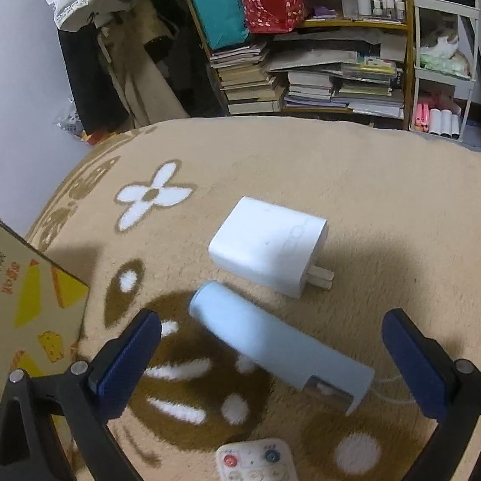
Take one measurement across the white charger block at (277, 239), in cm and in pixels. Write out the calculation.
Actual span ≈ 5.2 cm
Opposite edges: (264, 285), (287, 208)
Apparent span = sqrt((287 - 264)^2 + (285 - 208)^2) = 80 px
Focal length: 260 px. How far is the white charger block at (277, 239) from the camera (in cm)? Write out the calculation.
Depth = focal length * actual span / apparent span = 260 * 5.2 / 80 = 16.9 cm
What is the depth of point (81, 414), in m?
0.04
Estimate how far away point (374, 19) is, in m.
0.53
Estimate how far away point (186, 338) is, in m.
0.16
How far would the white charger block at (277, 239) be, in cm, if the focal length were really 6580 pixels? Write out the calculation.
Depth = focal length * actual span / apparent span = 6580 * 5.2 / 80 = 427.7 cm
